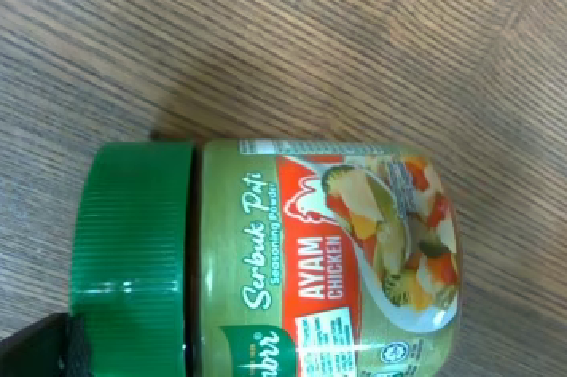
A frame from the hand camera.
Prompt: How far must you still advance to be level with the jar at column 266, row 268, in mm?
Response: Around 20mm forward.

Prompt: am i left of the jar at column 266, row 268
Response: nope

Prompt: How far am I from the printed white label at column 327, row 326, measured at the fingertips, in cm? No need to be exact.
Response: roughly 2cm

